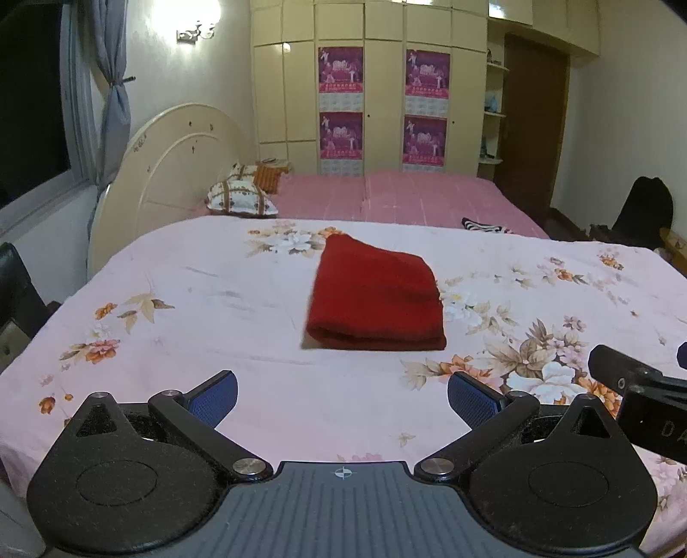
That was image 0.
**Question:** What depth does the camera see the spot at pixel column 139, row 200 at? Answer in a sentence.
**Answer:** The scene depth at the spot at pixel column 139, row 200 is 124 centimetres.

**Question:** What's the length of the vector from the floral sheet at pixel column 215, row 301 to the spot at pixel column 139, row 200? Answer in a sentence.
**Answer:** The direct distance between the floral sheet at pixel column 215, row 301 and the spot at pixel column 139, row 200 works out to 111 centimetres.

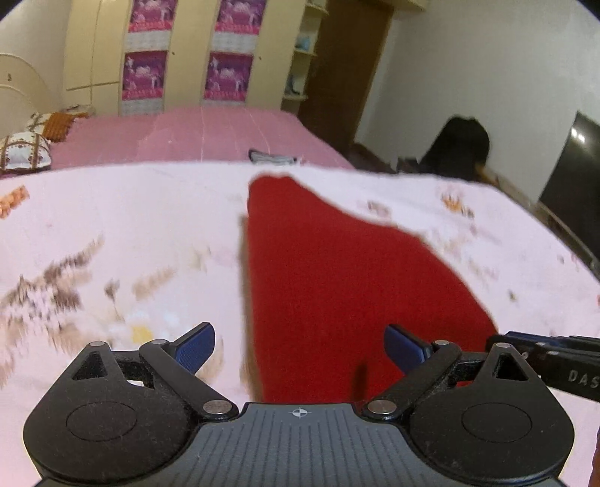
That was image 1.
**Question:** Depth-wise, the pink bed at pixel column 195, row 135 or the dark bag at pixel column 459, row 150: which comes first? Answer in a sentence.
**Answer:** Between the dark bag at pixel column 459, row 150 and the pink bed at pixel column 195, row 135, the nearer to the camera turns out to be the pink bed.

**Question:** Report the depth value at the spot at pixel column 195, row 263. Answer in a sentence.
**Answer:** The scene depth at the spot at pixel column 195, row 263 is 24 centimetres.

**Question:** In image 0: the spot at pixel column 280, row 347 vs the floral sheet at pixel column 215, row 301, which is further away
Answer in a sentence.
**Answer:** Measured from the camera, the farther of the spot at pixel column 280, row 347 and the floral sheet at pixel column 215, row 301 is the floral sheet at pixel column 215, row 301.

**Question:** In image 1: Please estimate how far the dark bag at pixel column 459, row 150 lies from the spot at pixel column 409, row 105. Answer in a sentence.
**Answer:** As the crow flies, the dark bag at pixel column 459, row 150 to the spot at pixel column 409, row 105 is 98 centimetres.

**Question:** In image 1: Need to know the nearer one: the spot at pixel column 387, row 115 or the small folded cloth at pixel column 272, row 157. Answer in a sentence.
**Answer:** Of the spot at pixel column 387, row 115 and the small folded cloth at pixel column 272, row 157, the camera is closer to the small folded cloth at pixel column 272, row 157.

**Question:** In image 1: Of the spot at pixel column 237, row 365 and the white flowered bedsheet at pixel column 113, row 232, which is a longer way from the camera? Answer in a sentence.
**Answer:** Between the spot at pixel column 237, row 365 and the white flowered bedsheet at pixel column 113, row 232, the one lying at greater depth is the white flowered bedsheet at pixel column 113, row 232.

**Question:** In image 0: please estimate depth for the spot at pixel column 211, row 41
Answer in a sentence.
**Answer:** The scene depth at the spot at pixel column 211, row 41 is 153 centimetres.

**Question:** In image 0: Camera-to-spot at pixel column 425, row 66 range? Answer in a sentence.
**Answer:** The z-distance from the camera to the spot at pixel column 425, row 66 is 216 centimetres.

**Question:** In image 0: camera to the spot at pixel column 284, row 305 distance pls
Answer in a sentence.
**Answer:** The estimated depth of the spot at pixel column 284, row 305 from the camera is 56 centimetres.

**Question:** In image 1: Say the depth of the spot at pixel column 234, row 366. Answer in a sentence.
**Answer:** Seen from the camera, the spot at pixel column 234, row 366 lies at a depth of 18 centimetres.

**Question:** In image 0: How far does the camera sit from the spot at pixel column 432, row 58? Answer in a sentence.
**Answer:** Relative to the camera, the spot at pixel column 432, row 58 sits at a depth of 211 centimetres.

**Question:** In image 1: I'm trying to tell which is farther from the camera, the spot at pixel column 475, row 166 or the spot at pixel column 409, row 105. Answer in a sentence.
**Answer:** Of the spot at pixel column 475, row 166 and the spot at pixel column 409, row 105, the camera is farther from the spot at pixel column 409, row 105.

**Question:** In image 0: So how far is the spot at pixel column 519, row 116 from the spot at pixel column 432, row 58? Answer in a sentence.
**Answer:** The distance from the spot at pixel column 519, row 116 to the spot at pixel column 432, row 58 is 127 centimetres.

